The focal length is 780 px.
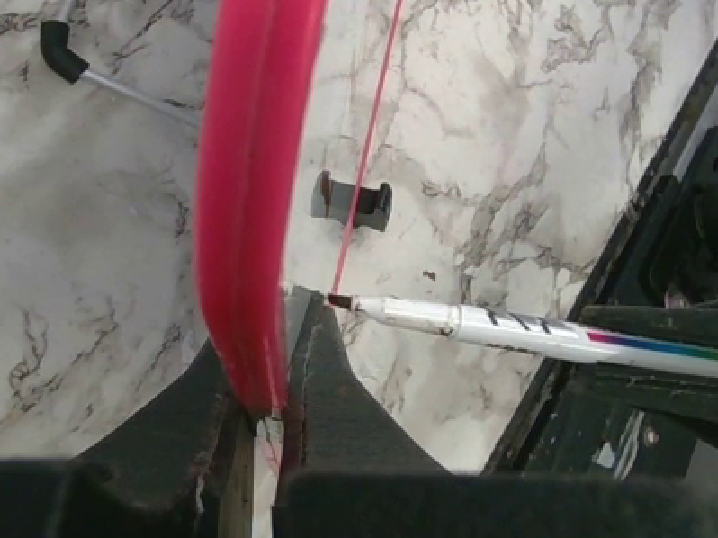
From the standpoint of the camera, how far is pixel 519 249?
46.4 cm

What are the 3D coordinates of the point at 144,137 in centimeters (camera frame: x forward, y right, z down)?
(31.6, -8.9, -5.4)

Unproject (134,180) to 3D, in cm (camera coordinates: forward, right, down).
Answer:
(31.0, -9.2, -3.6)

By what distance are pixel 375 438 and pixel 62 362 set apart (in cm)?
22.6

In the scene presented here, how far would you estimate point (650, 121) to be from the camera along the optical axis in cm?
59.1

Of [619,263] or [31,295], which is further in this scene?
[619,263]

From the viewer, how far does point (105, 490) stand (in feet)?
0.13

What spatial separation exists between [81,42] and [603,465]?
0.37 meters

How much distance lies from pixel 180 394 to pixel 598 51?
52.9cm

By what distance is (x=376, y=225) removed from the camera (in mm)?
371

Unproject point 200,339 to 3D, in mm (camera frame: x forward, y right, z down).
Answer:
(319, -66, 29)

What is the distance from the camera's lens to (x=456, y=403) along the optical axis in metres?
0.41

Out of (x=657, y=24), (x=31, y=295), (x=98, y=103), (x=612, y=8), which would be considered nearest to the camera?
(x=31, y=295)

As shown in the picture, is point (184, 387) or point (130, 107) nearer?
point (184, 387)

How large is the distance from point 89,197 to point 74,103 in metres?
0.04

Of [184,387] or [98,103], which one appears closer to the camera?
[184,387]

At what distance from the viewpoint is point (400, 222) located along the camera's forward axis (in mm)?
405

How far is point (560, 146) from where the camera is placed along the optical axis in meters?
0.51

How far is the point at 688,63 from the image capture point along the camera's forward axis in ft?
2.12

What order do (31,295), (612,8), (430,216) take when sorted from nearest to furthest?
(31,295)
(430,216)
(612,8)

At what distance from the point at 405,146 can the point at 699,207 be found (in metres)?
0.28

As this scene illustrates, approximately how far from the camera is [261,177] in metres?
0.07

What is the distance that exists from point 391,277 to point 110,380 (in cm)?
15.4
